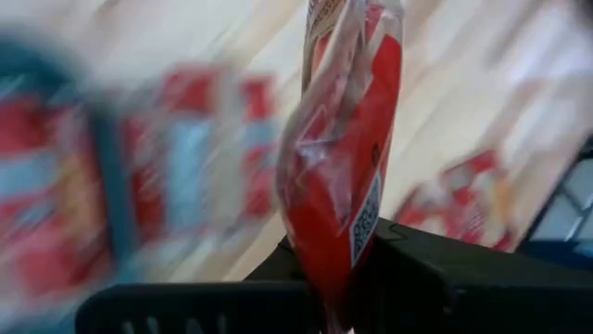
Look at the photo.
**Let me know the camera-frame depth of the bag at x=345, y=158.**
6.2cm

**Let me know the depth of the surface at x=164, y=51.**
29.3cm

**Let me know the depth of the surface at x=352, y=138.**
6.3cm

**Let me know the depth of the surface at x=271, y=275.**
6.1cm

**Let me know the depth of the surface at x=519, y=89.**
46.3cm

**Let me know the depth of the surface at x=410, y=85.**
39.5cm

